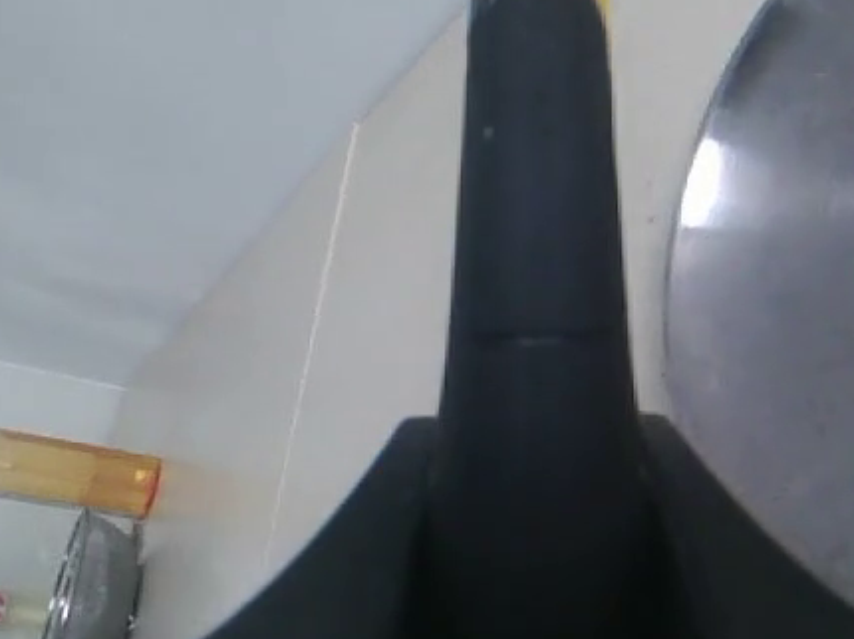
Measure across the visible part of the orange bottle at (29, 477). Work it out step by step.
Real size ≈ 8.4 cm
Edge pixels: (26, 501), (37, 435)
Size in pixels = √((37 − 26)² + (501 − 435)²) = 67 px
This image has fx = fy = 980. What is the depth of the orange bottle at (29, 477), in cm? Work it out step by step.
Distance from the camera = focal length × real size ÷ size in pixels = 980 × 8.4 ÷ 67 = 122.9 cm
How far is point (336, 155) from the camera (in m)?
0.838
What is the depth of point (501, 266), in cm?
8.9
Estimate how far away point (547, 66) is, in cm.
9.7
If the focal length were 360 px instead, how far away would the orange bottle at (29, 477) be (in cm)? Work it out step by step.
Distance from the camera = focal length × real size ÷ size in pixels = 360 × 8.4 ÷ 67 = 45.1 cm
